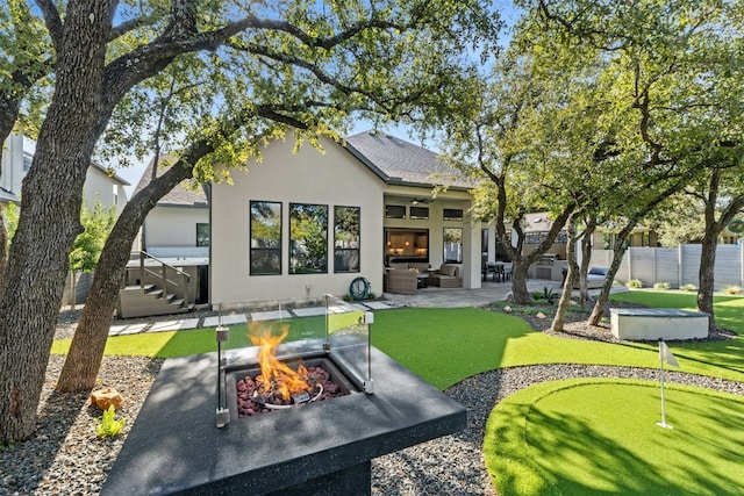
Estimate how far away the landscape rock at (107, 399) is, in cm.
394.5
